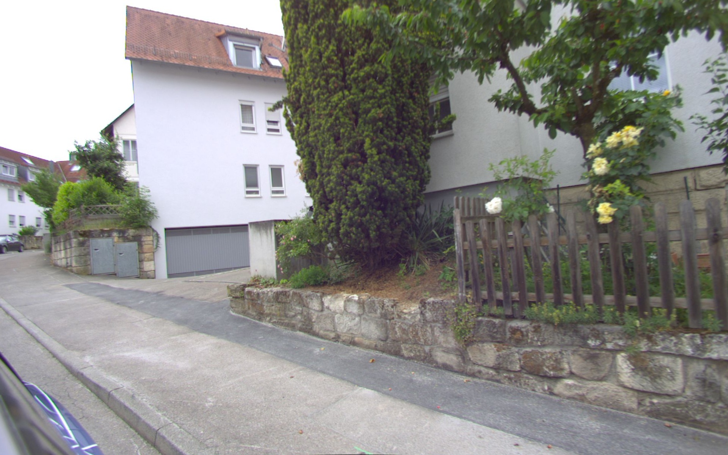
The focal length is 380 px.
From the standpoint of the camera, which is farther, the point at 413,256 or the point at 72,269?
the point at 72,269

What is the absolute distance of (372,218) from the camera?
14.3ft

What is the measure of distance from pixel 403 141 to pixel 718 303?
3.23 meters

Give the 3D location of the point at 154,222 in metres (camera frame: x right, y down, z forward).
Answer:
(-7.80, -0.14, 14.47)

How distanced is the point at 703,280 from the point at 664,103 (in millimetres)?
1290

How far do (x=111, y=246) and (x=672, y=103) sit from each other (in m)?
15.1

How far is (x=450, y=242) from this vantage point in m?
5.38

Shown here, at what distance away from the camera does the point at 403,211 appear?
456cm

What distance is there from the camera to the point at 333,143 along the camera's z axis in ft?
14.1

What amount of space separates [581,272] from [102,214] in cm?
1549

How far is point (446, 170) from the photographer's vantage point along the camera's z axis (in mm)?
5610

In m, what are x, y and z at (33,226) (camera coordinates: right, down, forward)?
(-37.32, -0.01, 43.54)

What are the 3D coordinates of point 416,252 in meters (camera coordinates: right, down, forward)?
(0.78, 0.34, 5.07)

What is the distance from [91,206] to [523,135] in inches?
573

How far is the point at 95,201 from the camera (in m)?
13.7

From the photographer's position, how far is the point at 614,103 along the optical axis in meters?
3.34

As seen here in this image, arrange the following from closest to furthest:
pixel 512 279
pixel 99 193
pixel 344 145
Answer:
pixel 512 279 < pixel 344 145 < pixel 99 193

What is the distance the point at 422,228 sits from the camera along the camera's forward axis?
16.9 ft

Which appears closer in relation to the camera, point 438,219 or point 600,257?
point 600,257

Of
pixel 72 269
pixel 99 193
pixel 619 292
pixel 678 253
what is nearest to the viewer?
pixel 678 253

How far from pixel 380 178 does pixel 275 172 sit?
578 inches

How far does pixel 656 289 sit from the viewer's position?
2.51 m

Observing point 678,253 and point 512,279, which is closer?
point 678,253
